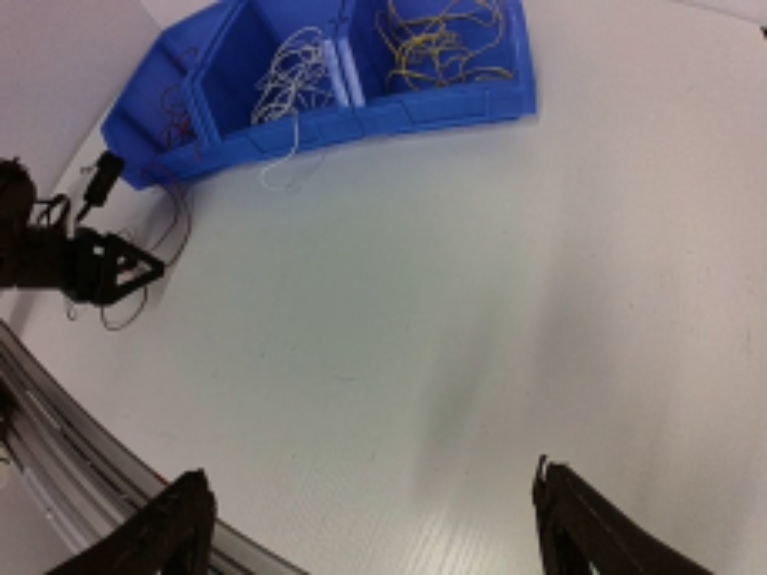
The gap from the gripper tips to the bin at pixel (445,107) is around 12.2in.
